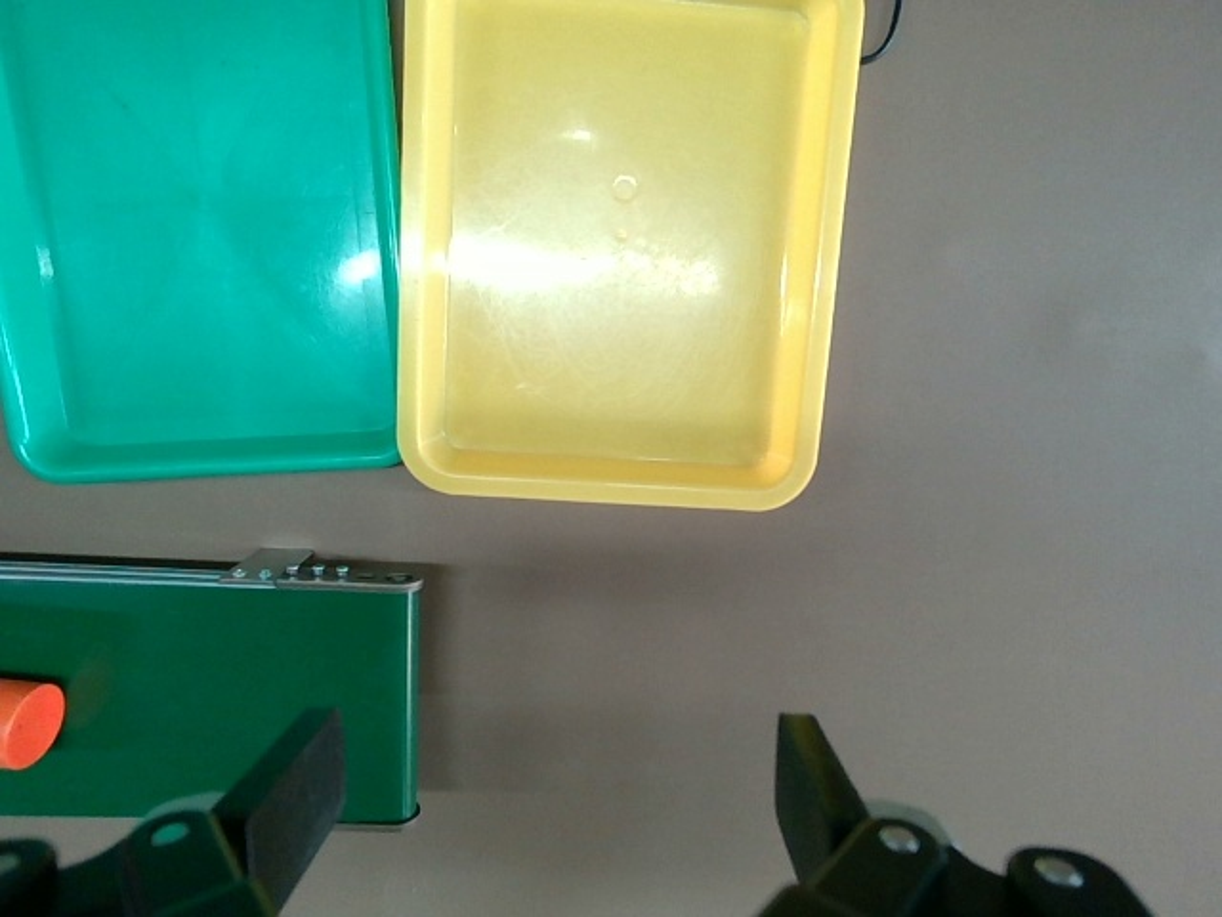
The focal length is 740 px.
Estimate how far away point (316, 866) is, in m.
0.535
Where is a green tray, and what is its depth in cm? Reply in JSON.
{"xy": [201, 163], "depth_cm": 45.1}
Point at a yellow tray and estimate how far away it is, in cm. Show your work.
Pixel: (625, 167)
Edges: (403, 249), (836, 255)
Apparent span = √((836 - 403)² + (255 - 249)²) = 433 px
Actual span ≈ 26.3 cm
Depth = focal length × actual span / apparent span = 740 × 26.3 / 433 = 44.9 cm
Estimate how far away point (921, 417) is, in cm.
49.9
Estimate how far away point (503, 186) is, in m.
0.460
